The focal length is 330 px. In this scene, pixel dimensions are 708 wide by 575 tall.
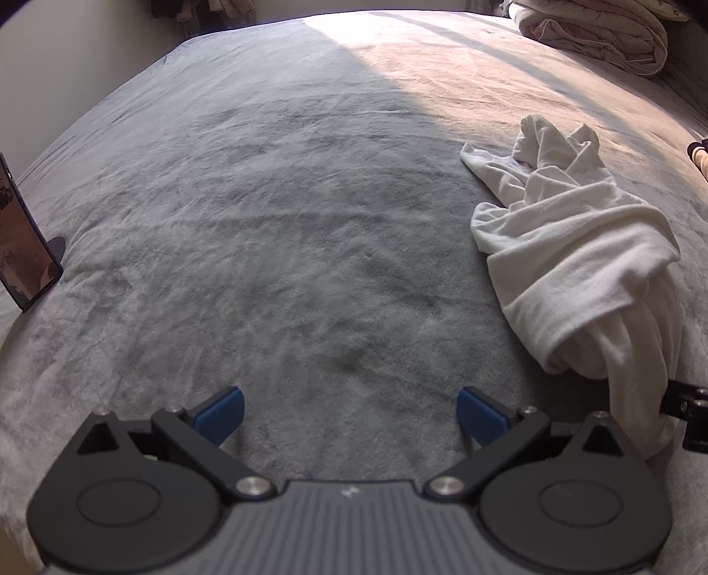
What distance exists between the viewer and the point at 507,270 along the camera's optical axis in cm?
16.5

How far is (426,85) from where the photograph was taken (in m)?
0.35

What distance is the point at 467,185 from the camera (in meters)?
0.23

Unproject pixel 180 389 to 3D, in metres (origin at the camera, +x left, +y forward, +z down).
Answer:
(0.092, 0.161, 0.042)

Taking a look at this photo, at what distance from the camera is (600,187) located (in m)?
0.15

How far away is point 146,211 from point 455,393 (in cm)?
29.8

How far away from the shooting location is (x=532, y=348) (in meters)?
0.14

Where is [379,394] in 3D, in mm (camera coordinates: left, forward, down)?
(-14, 151, 39)

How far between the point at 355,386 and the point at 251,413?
0.05m

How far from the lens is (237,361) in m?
0.17

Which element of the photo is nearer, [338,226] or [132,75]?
[338,226]

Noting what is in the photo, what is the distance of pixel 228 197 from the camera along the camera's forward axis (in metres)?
0.25

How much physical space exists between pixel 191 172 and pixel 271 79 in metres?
0.28

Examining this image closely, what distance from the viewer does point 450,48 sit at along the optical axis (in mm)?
470

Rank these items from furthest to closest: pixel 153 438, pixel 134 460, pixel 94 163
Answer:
pixel 94 163
pixel 153 438
pixel 134 460

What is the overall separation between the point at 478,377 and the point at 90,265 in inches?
12.69

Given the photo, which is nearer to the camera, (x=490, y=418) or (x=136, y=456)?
(x=136, y=456)

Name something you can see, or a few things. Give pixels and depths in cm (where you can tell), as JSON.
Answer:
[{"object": "bare grey bed", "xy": [283, 230], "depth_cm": 21.8}, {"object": "stand", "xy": [57, 247]}]
